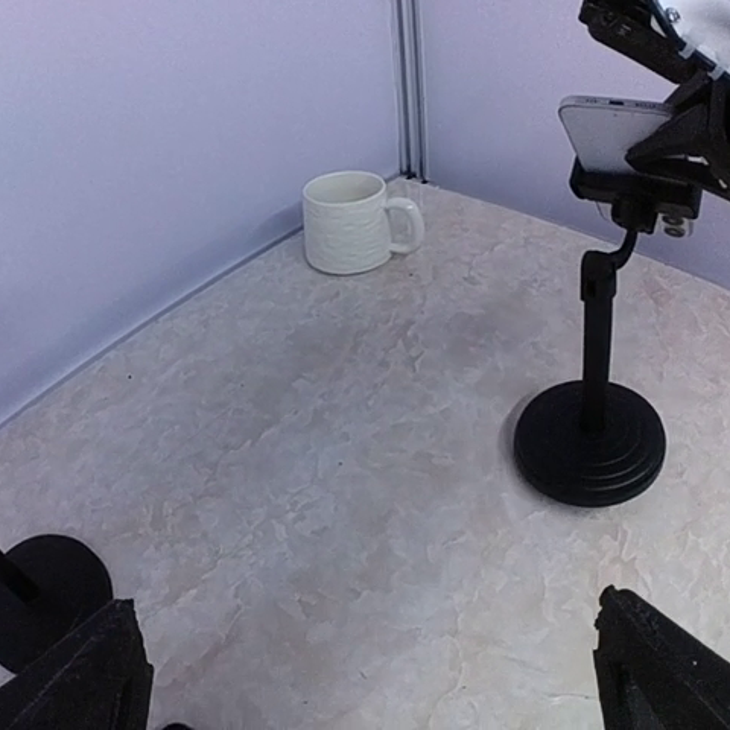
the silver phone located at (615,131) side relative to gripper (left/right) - Right
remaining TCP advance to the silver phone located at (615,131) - 0.211 m
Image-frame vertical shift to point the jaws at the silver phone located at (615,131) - Up
